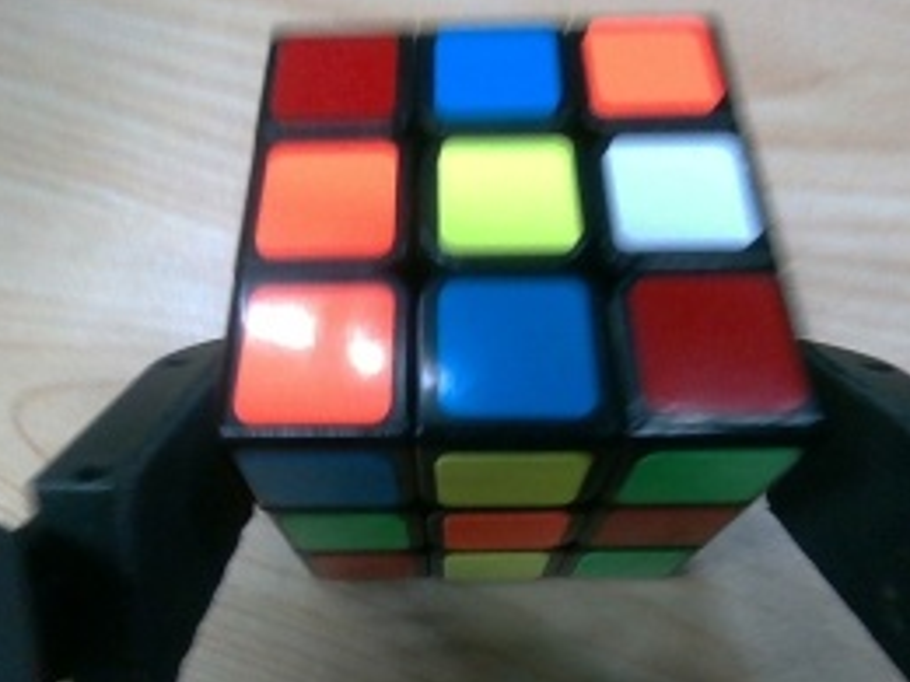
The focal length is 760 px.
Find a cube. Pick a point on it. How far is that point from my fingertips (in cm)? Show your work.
Where the fingertips would meet: at (495, 411), depth ≈ 11.2 cm
Cube: at (509, 285), depth ≈ 7.0 cm
Ahead = object depth − fingertip depth = 7.0 − 11.2 = -4.2 cm
Right of the fingertips ≈ -0.2 cm
Down from the fingertips ≈ -1.5 cm
Total distance = √(ahead² + right² + down²) = √((-4.2)² + (-0.2)² + (-1.5)²) = 4.5 cm
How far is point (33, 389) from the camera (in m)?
0.136
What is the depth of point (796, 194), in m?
0.152
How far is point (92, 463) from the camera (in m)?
0.065
